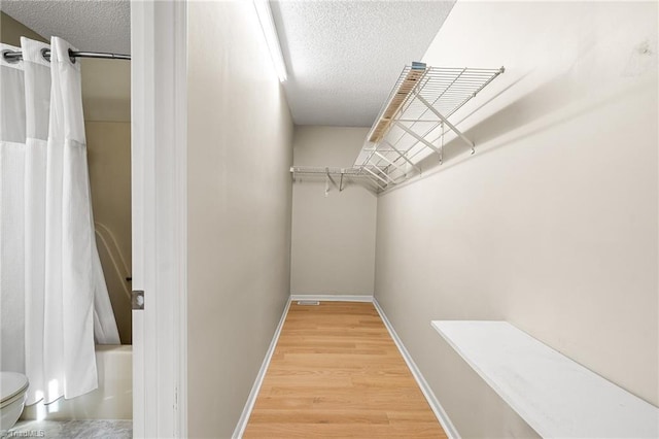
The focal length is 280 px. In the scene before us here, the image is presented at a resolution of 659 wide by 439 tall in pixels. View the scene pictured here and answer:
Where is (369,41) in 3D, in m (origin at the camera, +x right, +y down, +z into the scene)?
(0.30, -1.33, 2.14)

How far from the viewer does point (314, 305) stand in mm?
3992

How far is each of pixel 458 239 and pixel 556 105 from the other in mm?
830

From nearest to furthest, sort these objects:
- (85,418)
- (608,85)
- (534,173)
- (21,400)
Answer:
(608,85), (534,173), (21,400), (85,418)

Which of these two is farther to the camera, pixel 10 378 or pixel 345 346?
pixel 345 346

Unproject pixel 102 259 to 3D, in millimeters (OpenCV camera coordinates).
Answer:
(-1574, 275, 1974)

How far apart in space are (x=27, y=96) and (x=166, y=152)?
1391mm

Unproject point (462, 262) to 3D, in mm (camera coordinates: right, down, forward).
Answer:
(722, 231, 1541)

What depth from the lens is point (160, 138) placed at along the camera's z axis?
868mm

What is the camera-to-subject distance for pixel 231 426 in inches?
58.3

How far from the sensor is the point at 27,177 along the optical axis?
152 cm

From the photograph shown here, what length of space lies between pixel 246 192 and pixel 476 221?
1.26 metres

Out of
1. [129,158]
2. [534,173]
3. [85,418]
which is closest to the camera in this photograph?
[534,173]

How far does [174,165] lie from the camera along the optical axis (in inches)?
34.5

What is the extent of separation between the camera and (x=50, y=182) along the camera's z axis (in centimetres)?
152

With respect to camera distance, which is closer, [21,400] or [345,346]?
[21,400]

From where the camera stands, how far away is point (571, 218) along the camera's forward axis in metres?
0.85

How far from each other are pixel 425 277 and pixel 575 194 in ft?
4.38

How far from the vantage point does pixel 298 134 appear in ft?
13.7

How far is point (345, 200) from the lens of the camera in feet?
13.9

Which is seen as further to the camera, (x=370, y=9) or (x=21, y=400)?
(x=370, y=9)

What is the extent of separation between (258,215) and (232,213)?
1.91ft

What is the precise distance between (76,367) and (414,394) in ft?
6.84
